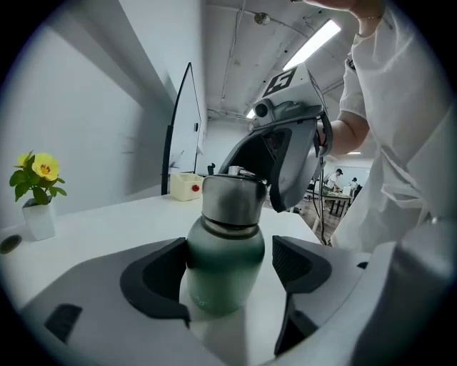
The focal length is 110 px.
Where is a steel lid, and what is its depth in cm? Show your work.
Position in the image: (230, 200)
Endpoints: (230, 226), (235, 175)
Span in the image = sqrt((235 - 230)^2 + (226 - 175)^2) = 51 px
Physical span ≈ 3.2 cm
Depth = focal length * physical span / span in the image = 110 * 3.2 / 51 = 6.9 cm
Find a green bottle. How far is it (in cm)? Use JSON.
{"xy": [224, 275], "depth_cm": 6.1}
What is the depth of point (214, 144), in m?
4.395
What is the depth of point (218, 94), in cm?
261.9
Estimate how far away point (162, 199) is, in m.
0.392
